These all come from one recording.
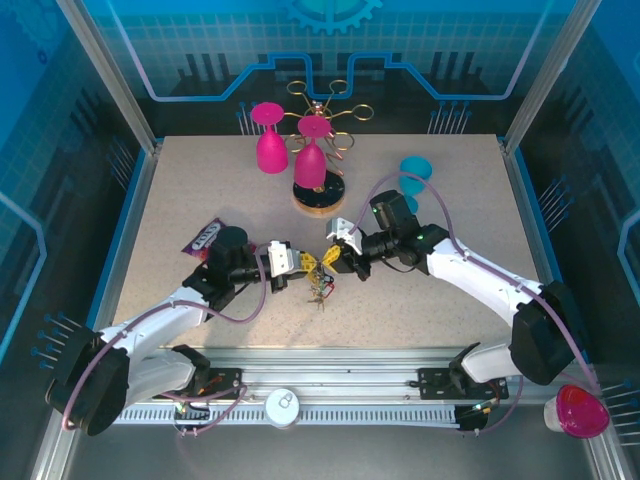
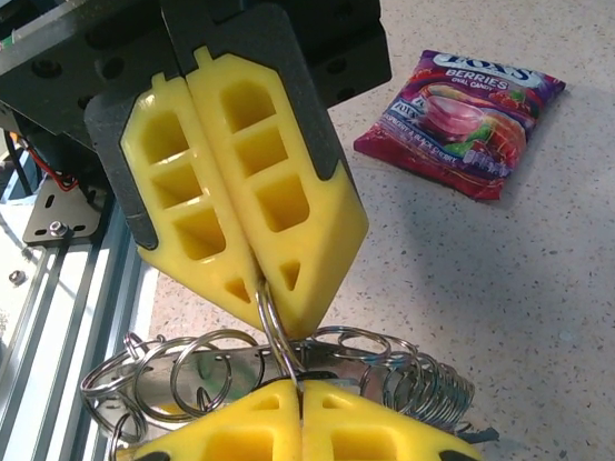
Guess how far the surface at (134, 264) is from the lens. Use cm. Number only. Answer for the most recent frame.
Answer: 35.3
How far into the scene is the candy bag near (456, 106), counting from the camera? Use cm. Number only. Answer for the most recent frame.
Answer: 37.4
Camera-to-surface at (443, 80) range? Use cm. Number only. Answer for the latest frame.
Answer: 39.0
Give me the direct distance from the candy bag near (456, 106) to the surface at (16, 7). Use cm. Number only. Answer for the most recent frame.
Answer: 33.9
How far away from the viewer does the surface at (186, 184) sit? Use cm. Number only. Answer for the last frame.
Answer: 10.2
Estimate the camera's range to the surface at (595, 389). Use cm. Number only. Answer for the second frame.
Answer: 25.8
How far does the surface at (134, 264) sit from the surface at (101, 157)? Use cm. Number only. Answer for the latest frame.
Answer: 27.1
